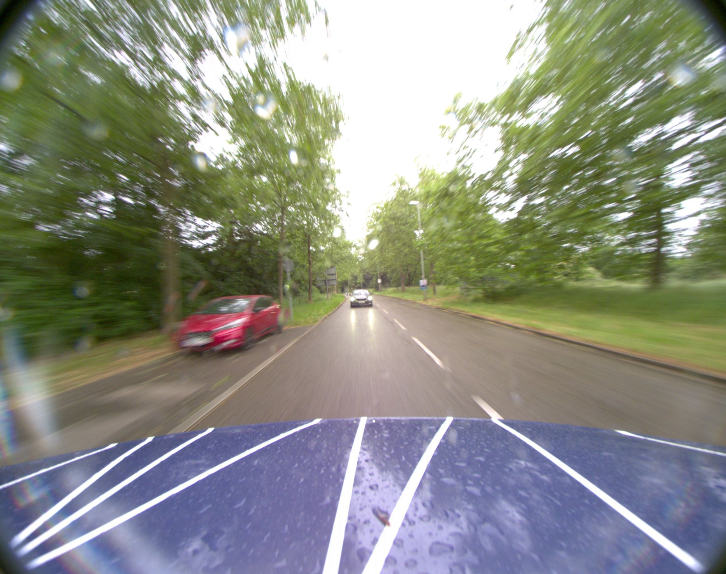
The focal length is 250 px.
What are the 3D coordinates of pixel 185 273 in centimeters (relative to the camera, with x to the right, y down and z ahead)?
(-875, -77, 1243)

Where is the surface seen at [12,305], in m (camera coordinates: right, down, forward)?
(-10.42, 0.46, 7.56)

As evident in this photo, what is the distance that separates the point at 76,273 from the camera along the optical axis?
44.9 ft

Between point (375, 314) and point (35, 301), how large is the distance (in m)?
13.1

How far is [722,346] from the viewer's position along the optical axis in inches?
188

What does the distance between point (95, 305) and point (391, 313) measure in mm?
12740

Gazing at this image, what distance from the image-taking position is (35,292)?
27.0ft

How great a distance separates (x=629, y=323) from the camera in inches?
254

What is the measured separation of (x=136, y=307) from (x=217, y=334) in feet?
22.9

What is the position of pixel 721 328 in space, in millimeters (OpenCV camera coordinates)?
(7873, 862, 5630)

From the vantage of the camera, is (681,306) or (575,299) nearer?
(681,306)

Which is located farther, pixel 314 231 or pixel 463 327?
pixel 314 231

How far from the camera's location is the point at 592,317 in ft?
27.2

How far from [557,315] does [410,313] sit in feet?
22.9

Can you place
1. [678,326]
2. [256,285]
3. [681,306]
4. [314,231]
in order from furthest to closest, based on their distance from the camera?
[256,285], [314,231], [681,306], [678,326]

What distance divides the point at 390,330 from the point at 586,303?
729 cm

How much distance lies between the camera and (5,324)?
20.9 feet

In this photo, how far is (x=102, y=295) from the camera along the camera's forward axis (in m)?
9.62

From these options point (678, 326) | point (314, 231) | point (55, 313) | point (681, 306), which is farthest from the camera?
point (314, 231)

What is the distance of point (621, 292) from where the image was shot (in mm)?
9610

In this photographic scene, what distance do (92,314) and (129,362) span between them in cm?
441

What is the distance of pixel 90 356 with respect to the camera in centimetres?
744

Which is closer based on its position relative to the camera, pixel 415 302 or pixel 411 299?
pixel 415 302
